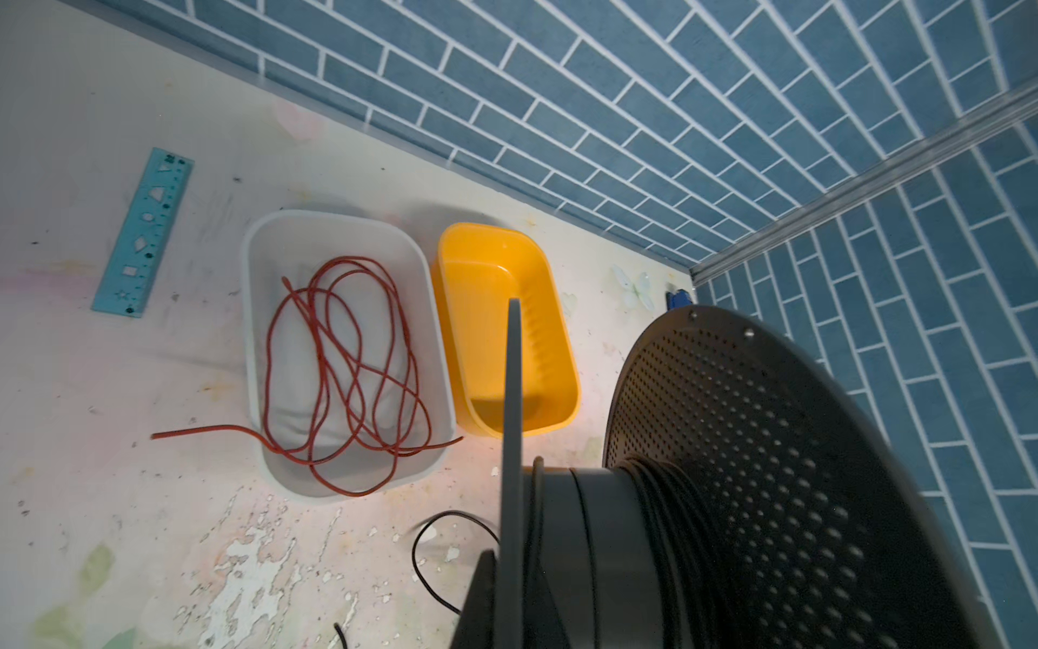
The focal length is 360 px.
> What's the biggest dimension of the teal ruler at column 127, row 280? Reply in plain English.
I'd put the teal ruler at column 127, row 280 at 15.8 cm.
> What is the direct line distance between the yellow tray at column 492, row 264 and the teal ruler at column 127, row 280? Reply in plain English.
37.0 cm or so.
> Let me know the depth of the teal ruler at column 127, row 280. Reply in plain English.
The depth is 30.9 cm.
